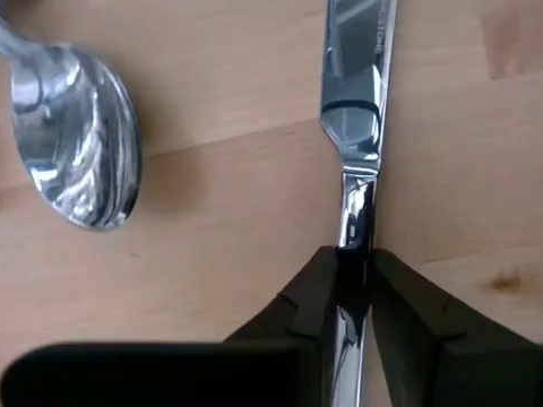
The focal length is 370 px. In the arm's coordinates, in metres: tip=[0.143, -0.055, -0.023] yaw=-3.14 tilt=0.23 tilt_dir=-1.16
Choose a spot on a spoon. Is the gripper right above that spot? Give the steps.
Spoon: at (75, 118)
Spot straight below the gripper: (355, 267)
Error right in the picture ~ -0.066 m
Error up in the picture ~ 0.041 m
Picture right, in the arm's axes = (cos(yaw), sin(yaw)) = (cos(-3.14), sin(-3.14)) = (-1.000, -0.002)
Picture up, in the arm's axes = (-sin(yaw), cos(yaw)) = (0.002, -1.000)
Move = error right * picture right + error up * picture up = -0.066 * (-1.000, -0.002) + 0.041 * (0.002, -1.000) = (0.066, -0.041) m
Target = tip + move = (0.143, -0.055) + (0.066, -0.041) = (0.209, -0.096) m
Length of the move = sqrt(0.066**2 + (-0.041)**2) = 0.078 m
Lined up (within 0.02 m)? 0.078 >= 0.02, so no
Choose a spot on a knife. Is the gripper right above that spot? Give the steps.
Knife: at (361, 18)
Spot straight below the gripper: (355, 267)
Error right in the picture ~ 0.000 m
Error up in the picture ~ 0.066 m
Picture right, in the arm's axes = (cos(yaw), sin(yaw)) = (cos(-3.14), sin(-3.14)) = (-1.000, -0.002)
Picture up, in the arm's axes = (-sin(yaw), cos(yaw)) = (0.002, -1.000)
Move = error right * picture right + error up * picture up = 0.000 * (-1.000, -0.002) + 0.066 * (0.002, -1.000) = (0.000, -0.066) m
Target = tip + move = (0.143, -0.055) + (0.000, -0.066) = (0.143, -0.121) m
Length of the move = sqrt(0.000**2 + (-0.066)**2) = 0.066 m
Lined up (within 0.02 m)? 0.066 >= 0.02, so no
